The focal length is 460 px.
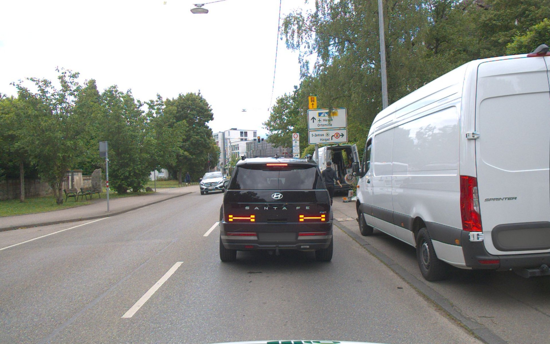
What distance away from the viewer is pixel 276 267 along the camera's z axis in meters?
6.95

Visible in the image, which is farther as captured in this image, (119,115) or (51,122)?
(119,115)

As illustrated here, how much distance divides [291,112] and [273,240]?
55.7m

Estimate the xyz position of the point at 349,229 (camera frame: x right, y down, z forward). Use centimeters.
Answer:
(180, 146, 1182)

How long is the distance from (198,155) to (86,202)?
32810 mm

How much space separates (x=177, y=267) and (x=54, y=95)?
18057mm

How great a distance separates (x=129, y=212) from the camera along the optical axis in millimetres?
21314

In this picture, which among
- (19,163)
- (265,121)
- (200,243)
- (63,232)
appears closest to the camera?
(200,243)

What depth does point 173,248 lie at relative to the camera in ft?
30.2

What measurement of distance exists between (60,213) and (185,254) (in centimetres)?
1378

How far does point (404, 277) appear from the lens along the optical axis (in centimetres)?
664

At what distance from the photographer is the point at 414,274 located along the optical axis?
6.73m

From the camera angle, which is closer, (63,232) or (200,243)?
(200,243)

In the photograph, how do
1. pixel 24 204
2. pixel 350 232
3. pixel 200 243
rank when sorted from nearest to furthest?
1. pixel 200 243
2. pixel 350 232
3. pixel 24 204

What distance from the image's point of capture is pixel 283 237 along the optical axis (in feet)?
22.9

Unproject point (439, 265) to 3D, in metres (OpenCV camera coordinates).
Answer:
(2.04, 1.17, 5.91)

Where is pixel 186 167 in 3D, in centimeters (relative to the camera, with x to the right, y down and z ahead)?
(-1204, -16, 5994)

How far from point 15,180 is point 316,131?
67.0ft

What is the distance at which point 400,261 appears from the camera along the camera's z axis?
300 inches

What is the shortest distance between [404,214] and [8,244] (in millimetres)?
9879

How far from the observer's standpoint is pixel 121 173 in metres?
32.7

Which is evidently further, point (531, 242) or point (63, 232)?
point (63, 232)

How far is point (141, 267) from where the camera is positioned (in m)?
7.42
